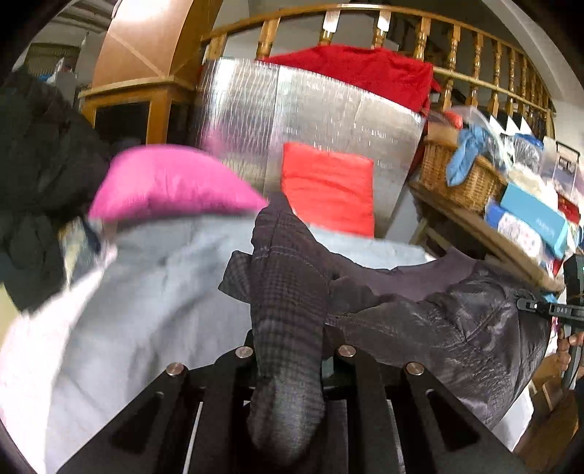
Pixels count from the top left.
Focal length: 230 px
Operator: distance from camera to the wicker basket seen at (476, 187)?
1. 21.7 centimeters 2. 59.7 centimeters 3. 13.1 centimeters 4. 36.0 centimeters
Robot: 2
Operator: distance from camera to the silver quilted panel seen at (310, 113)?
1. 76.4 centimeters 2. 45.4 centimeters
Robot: 1
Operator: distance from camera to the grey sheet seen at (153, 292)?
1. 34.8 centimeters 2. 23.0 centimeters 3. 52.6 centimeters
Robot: 1
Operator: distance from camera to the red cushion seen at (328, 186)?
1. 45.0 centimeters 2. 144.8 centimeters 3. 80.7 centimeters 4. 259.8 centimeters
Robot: 3
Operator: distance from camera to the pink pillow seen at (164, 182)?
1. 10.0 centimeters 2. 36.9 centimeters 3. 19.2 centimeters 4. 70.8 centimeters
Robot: 2
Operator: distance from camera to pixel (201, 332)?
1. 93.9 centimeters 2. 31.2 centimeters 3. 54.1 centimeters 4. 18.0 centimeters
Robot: 2
